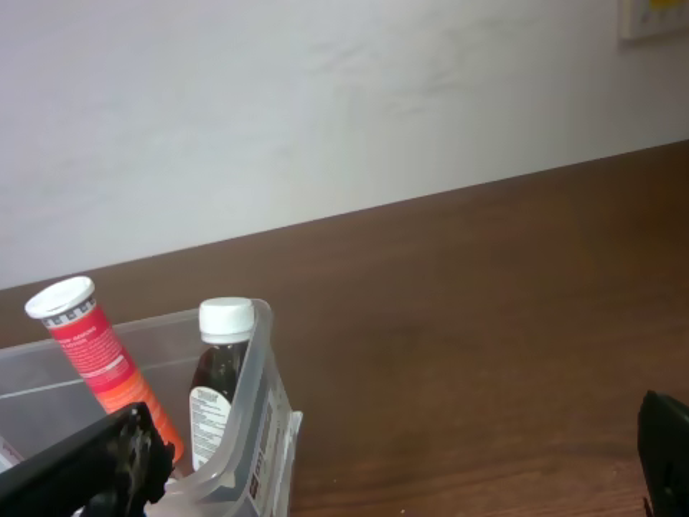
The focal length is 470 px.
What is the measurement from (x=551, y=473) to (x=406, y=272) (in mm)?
243

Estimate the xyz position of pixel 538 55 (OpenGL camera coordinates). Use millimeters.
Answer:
(228, 238, -527)

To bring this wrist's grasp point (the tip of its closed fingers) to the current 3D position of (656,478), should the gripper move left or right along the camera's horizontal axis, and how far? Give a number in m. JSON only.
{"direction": "right", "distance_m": 0.049}

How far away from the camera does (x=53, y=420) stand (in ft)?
1.10

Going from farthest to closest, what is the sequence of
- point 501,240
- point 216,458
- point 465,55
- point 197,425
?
point 465,55 > point 501,240 > point 197,425 > point 216,458

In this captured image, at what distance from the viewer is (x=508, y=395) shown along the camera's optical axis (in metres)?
0.30

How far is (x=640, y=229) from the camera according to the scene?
1.400ft

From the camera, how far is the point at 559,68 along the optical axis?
534mm

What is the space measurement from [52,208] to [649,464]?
0.70 metres

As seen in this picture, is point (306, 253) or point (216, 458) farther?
point (306, 253)

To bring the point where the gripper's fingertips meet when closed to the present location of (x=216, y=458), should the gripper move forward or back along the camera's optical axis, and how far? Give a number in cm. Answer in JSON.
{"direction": "forward", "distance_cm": 10.5}

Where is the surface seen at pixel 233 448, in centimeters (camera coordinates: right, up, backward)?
(-4.7, -8.2, -20.3)

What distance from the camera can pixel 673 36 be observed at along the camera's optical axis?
0.51m

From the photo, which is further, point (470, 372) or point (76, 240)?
point (76, 240)

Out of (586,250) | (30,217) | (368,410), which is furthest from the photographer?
(30,217)

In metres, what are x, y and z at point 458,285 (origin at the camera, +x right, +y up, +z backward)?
(0.106, -0.024, -0.424)

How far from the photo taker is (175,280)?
0.57 metres

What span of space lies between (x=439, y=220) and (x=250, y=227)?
0.26m

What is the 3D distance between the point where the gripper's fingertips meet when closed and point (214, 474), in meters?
0.13

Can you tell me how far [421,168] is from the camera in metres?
0.60

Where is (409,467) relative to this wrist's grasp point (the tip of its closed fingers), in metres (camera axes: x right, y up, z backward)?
(0.033, -0.091, -0.182)

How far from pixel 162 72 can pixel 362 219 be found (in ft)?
0.94

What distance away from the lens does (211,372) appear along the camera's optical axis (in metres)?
0.27

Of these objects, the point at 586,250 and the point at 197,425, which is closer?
the point at 197,425

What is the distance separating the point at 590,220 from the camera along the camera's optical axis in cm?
46.1

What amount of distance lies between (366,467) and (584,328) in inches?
7.49

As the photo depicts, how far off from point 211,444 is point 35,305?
0.397ft
